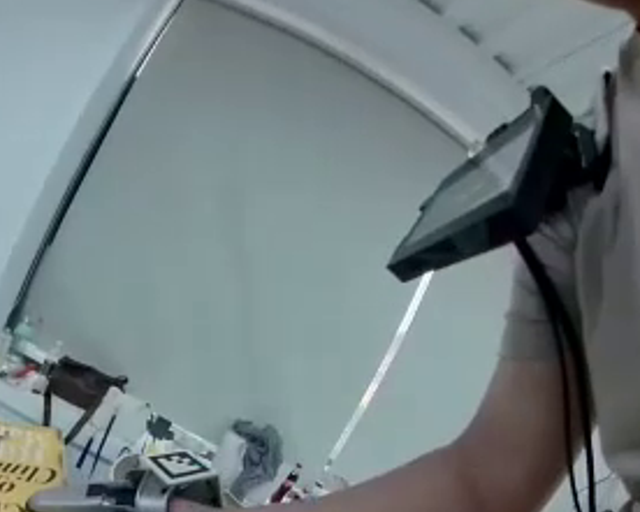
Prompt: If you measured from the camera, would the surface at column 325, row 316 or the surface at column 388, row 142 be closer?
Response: surface at column 325, row 316

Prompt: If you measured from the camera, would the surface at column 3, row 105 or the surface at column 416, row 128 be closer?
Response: surface at column 3, row 105

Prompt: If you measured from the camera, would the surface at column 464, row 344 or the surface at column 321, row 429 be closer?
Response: surface at column 321, row 429

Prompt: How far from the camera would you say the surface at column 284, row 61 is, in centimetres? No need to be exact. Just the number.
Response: 192

